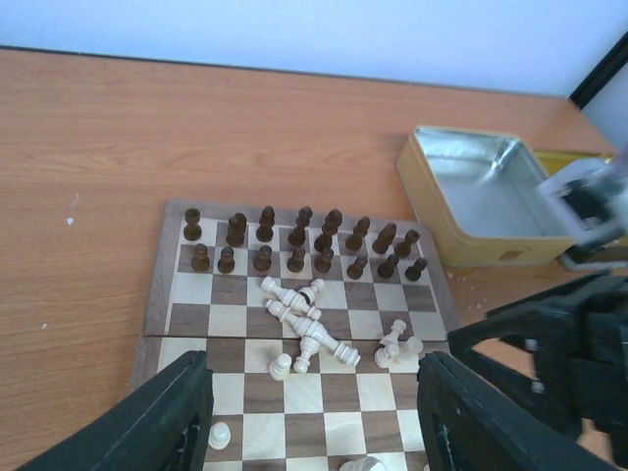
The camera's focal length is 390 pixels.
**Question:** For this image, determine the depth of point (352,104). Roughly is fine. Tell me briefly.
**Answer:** 0.60 m.

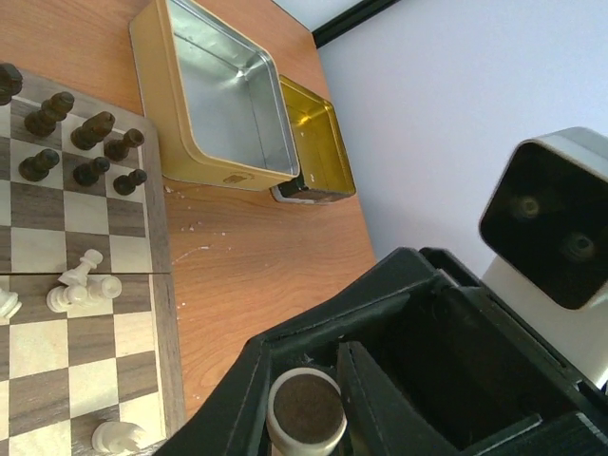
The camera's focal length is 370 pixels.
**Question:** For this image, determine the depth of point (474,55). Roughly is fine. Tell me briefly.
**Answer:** 0.72 m.

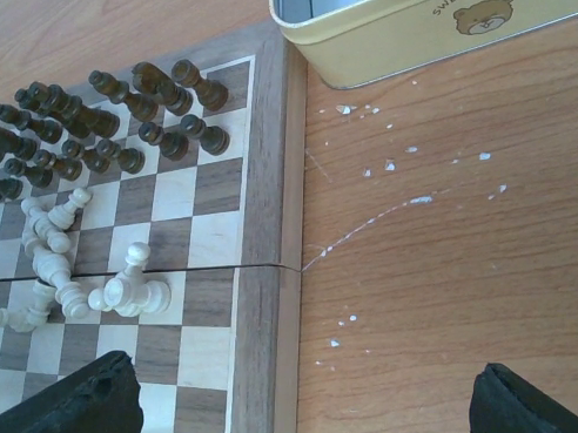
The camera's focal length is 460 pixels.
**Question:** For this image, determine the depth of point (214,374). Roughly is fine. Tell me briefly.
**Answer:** 0.22 m.

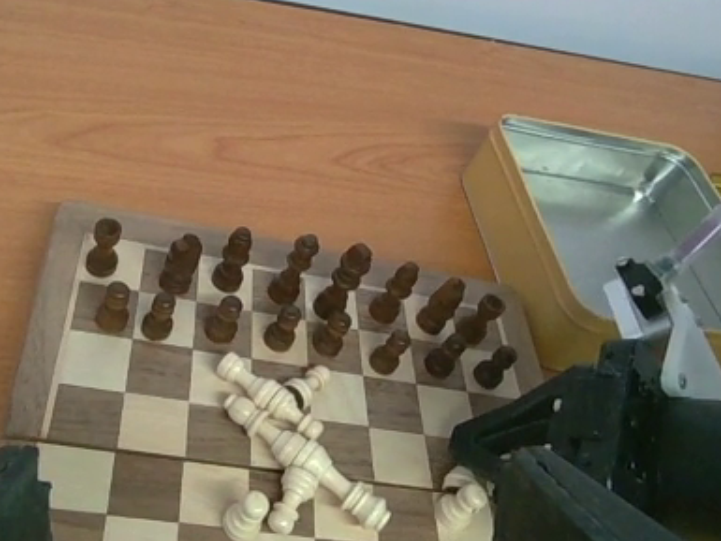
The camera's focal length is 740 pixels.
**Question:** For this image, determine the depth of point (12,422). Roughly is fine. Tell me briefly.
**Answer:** 0.31 m.

